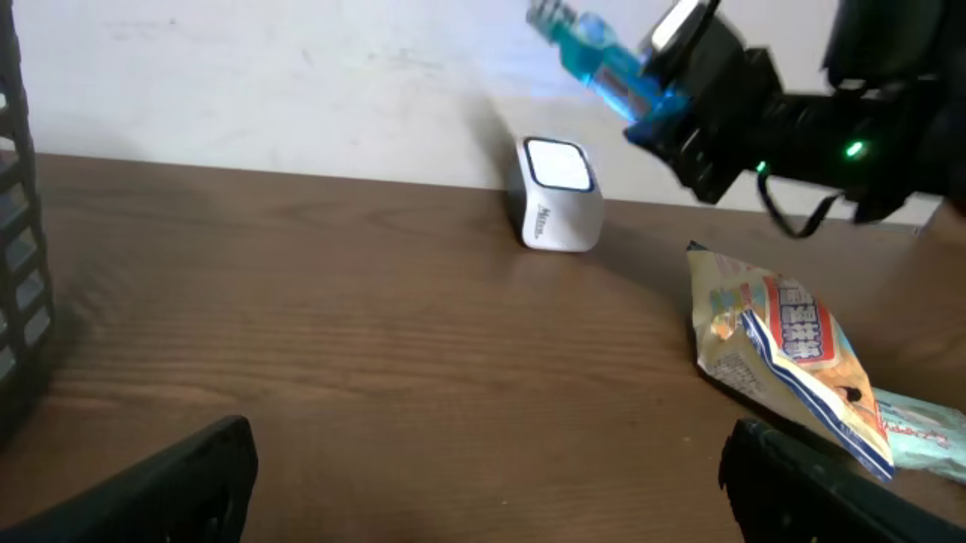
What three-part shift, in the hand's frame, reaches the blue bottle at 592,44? 83 mm to the right; 65 mm up; 354 mm forward
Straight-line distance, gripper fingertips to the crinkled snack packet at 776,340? 338 mm
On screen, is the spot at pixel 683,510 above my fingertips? no
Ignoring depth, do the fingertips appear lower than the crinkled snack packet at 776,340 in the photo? yes
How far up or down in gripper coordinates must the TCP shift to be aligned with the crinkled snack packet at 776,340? 129 mm down
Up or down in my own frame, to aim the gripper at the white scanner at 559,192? down
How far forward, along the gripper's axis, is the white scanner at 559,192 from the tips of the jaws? 414 mm
